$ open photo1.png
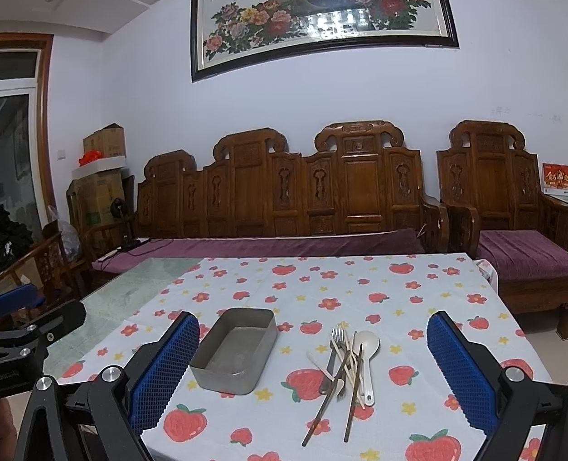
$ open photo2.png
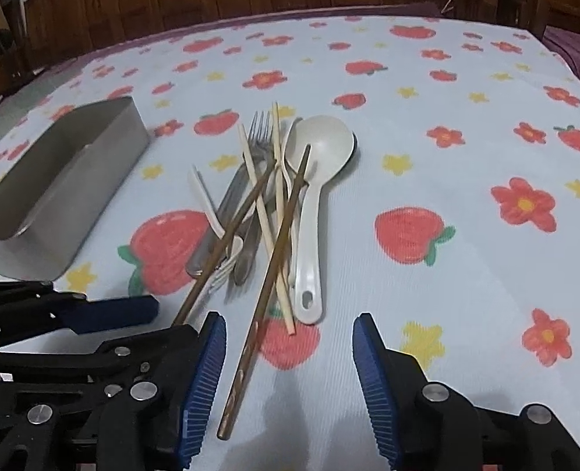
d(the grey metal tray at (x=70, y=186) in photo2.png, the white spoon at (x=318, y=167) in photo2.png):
20.0 centimetres.
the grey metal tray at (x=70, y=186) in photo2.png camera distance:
25.0 centimetres.
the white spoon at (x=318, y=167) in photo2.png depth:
26.5 centimetres.
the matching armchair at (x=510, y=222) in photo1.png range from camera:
123.4 centimetres.
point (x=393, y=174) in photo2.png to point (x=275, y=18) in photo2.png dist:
105.4 centimetres.
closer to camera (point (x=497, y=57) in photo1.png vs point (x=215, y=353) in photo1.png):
Point (x=215, y=353) in photo1.png.
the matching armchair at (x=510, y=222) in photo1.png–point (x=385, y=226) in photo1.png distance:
78.7 centimetres.
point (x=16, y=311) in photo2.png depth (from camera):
13.2 centimetres.
